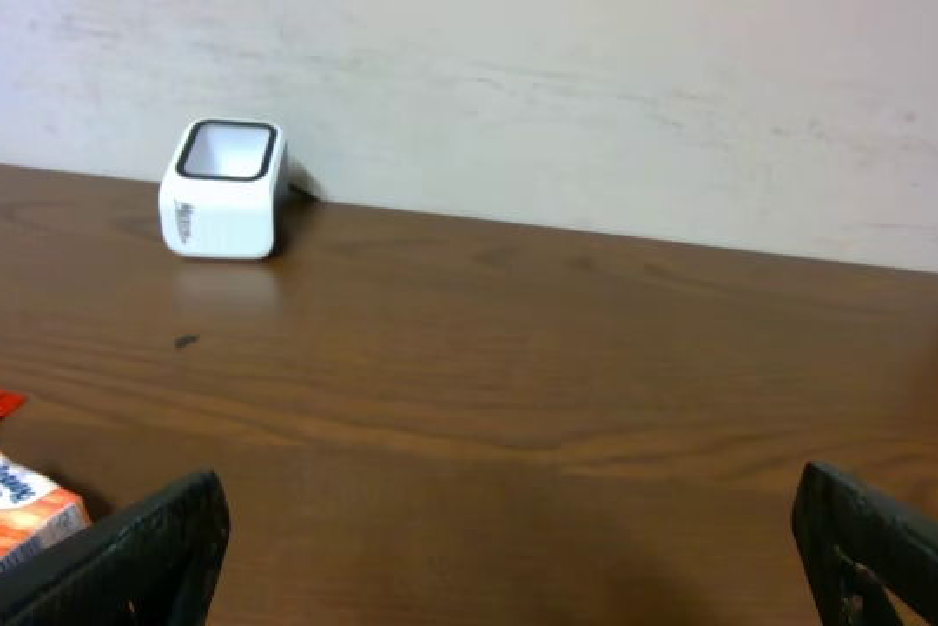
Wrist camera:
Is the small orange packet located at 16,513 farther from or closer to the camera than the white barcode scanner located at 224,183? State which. closer
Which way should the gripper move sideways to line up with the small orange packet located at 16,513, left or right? left
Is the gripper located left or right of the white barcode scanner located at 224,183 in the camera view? right
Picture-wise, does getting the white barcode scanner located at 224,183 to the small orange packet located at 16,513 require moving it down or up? down
